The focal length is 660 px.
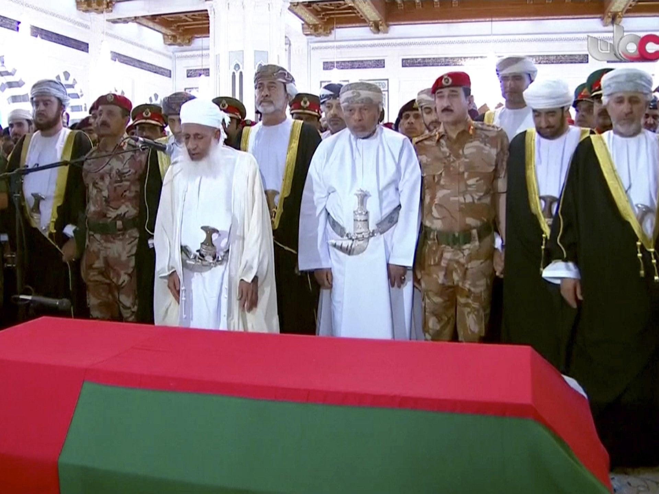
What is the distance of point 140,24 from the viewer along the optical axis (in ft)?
38.5

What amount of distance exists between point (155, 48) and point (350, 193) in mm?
10658

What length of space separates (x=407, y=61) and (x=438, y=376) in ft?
36.7

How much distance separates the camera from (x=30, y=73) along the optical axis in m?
8.54

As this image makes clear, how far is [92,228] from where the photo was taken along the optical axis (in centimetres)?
326

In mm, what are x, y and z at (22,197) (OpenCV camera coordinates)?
(-1625, -263, 3475)

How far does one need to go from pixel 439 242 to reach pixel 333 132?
1.72 m

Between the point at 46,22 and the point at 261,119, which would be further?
the point at 46,22

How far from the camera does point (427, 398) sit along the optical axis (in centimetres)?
112

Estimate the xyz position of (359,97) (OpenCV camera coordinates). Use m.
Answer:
(0.13, -0.65, 2.86)

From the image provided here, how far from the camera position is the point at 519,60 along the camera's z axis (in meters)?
3.52

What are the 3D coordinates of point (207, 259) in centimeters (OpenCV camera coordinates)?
(-50, 5, 270)

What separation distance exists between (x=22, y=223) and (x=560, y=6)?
33.6 ft

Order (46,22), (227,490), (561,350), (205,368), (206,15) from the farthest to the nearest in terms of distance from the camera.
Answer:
1. (206,15)
2. (46,22)
3. (561,350)
4. (205,368)
5. (227,490)

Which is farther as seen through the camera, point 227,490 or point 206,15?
point 206,15

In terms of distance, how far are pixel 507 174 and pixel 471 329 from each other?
690 mm

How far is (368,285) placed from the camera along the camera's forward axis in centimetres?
290

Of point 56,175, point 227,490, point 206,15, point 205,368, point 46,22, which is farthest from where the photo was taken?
point 206,15

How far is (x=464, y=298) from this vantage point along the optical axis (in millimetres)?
2836

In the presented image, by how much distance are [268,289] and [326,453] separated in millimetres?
1685

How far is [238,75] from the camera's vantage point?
329 inches

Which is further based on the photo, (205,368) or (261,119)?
(261,119)

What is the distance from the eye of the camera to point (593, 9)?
10852 mm
